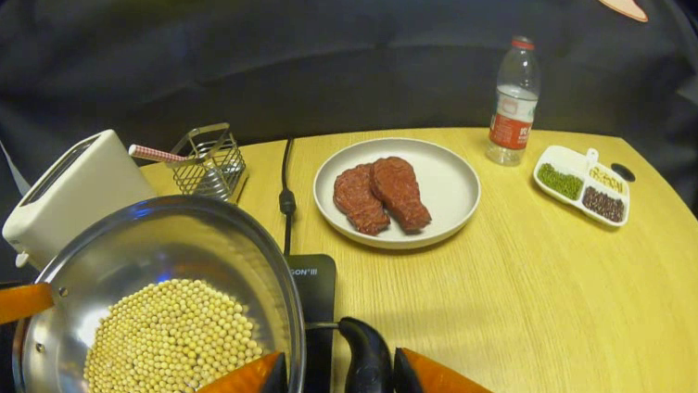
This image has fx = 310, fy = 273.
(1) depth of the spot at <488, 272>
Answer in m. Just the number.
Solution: 0.280
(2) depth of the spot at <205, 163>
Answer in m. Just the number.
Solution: 0.390
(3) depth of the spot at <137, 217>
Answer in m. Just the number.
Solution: 0.209
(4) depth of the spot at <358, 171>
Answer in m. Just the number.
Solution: 0.395
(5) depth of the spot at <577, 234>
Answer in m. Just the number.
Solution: 0.295
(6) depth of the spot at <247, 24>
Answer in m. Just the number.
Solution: 0.382
